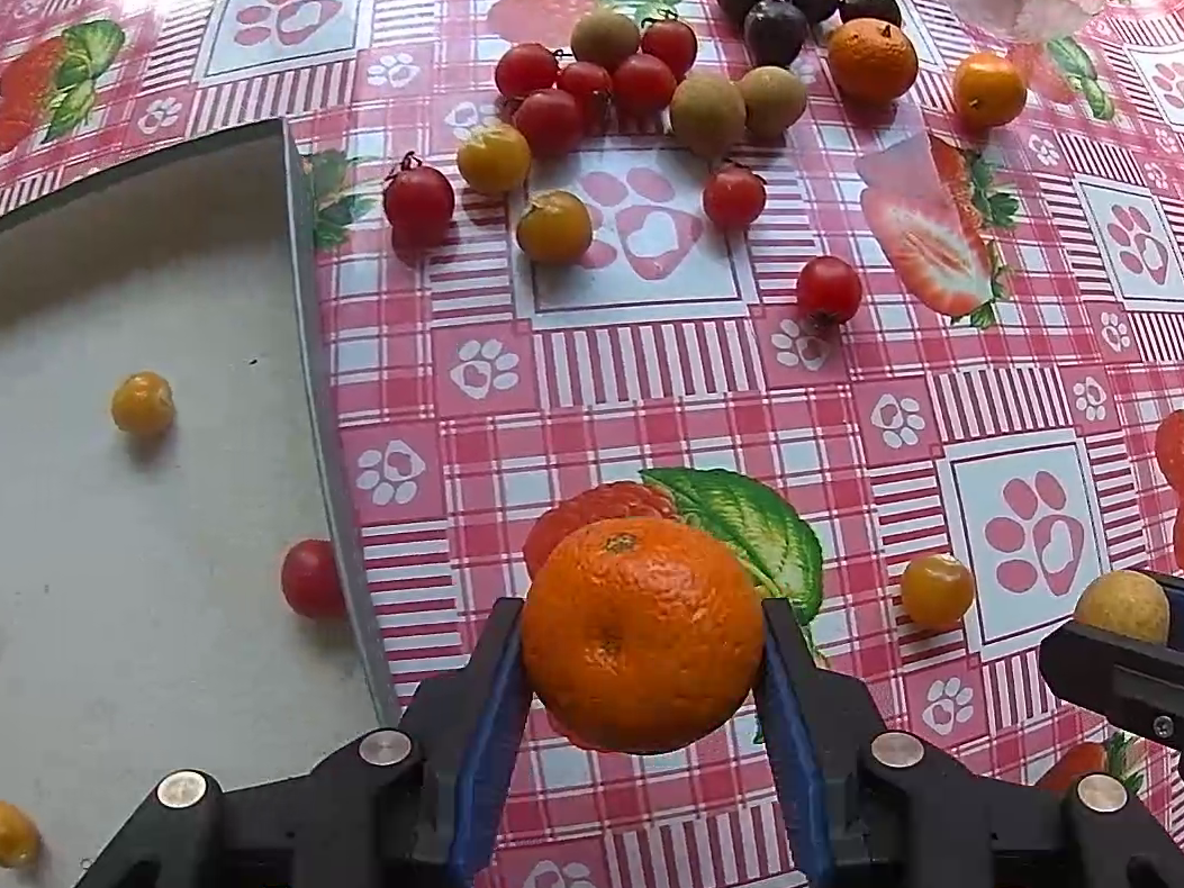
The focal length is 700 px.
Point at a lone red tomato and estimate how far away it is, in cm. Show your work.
Position in the image: (827, 287)
Edges: (829, 255), (829, 332)
Size in pixels = 332 − 255 = 77 px
Physical size ≈ 2.5 cm
Depth = focal length × physical size ÷ size in pixels = 700 × 2.5 ÷ 77 = 22.7 cm
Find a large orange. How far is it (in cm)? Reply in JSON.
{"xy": [641, 635], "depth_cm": 9.8}
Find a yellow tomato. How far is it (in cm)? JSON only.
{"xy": [142, 402], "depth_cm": 16.1}
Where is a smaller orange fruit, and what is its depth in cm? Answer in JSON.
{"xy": [990, 90], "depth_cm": 24.3}
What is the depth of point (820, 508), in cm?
20.8
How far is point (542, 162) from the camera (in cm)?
22.4
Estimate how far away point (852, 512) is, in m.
0.210
